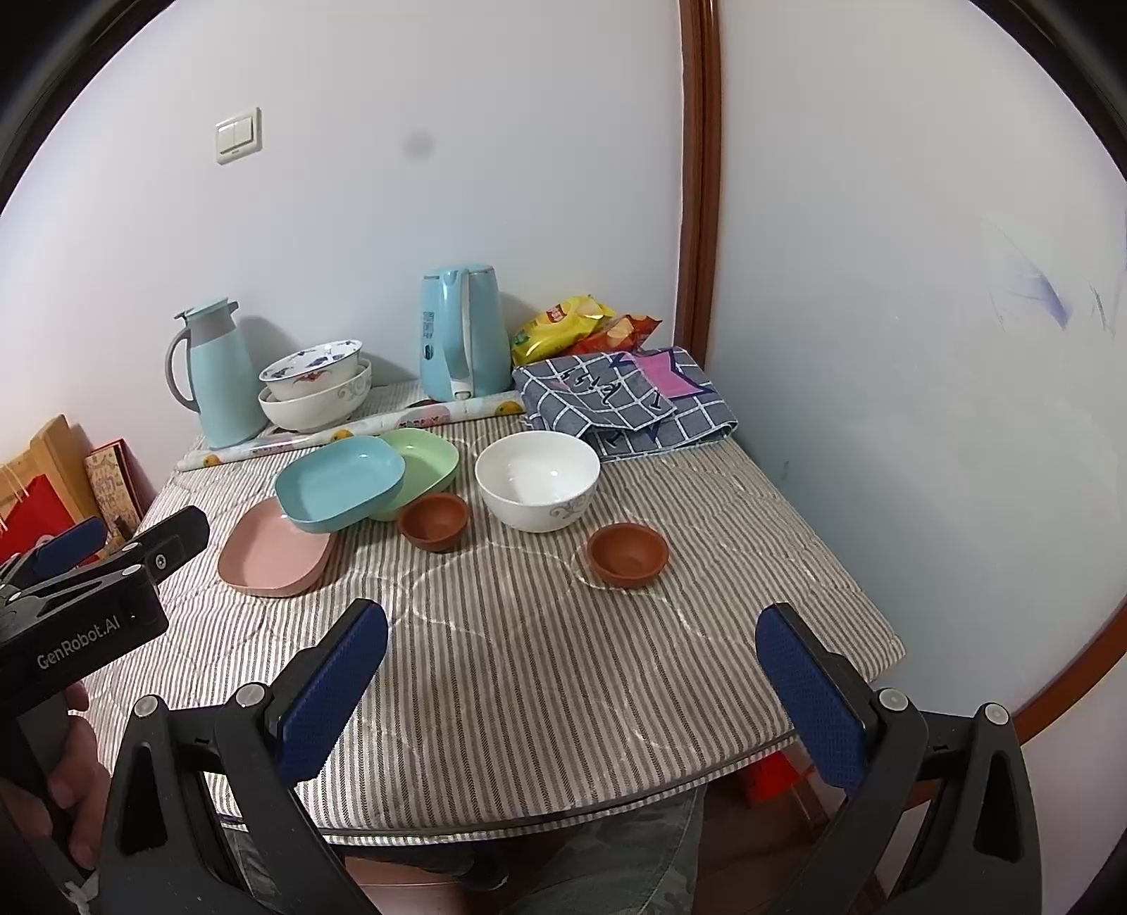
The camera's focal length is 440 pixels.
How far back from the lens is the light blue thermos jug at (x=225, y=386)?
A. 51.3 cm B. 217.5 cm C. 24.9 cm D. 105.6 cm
A
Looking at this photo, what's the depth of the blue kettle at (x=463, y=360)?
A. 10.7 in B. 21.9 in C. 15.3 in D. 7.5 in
B
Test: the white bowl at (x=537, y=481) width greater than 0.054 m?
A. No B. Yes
B
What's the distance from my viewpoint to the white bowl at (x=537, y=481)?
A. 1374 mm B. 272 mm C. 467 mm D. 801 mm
C
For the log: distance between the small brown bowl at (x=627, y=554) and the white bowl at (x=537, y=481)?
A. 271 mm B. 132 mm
B
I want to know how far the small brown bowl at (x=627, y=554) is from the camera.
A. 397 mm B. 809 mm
A
